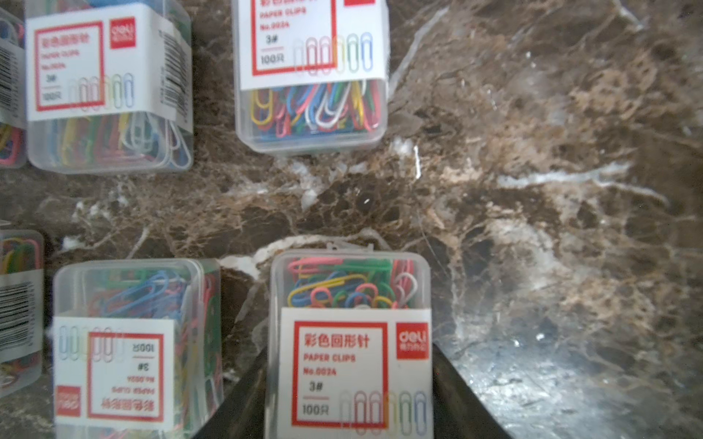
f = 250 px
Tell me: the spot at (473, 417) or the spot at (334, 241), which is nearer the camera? spot at (473, 417)
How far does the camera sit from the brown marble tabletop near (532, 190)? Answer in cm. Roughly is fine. 10
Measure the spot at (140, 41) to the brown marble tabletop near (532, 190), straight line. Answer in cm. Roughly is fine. 15
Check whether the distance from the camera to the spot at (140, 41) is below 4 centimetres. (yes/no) No
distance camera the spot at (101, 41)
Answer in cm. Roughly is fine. 9
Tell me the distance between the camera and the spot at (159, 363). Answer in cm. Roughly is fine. 8
